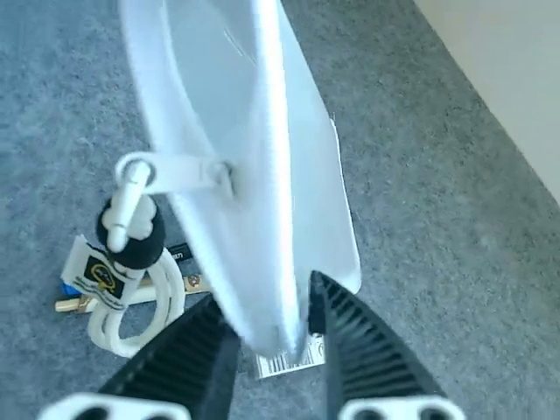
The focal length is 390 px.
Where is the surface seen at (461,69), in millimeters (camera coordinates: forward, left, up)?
(440, -190, 156)

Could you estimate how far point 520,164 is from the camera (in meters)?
0.41

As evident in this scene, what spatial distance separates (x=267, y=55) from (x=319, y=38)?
32.0 centimetres

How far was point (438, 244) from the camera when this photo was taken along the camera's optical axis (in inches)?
12.76

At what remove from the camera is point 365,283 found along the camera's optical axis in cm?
28.6

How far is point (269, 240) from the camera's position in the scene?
9.4 centimetres

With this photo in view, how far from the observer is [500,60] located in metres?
0.41

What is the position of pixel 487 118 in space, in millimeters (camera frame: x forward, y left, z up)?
(420, -209, 97)

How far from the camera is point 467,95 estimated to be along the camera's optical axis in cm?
42.4

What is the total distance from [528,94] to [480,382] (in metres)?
0.28

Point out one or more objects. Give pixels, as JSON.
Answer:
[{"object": "coiled white cable", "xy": [131, 293]}]

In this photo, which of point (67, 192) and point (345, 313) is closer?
point (345, 313)

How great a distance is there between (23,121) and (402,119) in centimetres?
30.2

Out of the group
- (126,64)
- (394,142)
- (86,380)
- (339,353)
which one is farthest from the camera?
(394,142)

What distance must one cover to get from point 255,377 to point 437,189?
223 millimetres

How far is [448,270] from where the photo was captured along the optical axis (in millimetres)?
316

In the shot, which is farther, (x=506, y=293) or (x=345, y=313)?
(x=506, y=293)

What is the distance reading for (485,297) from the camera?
318 mm
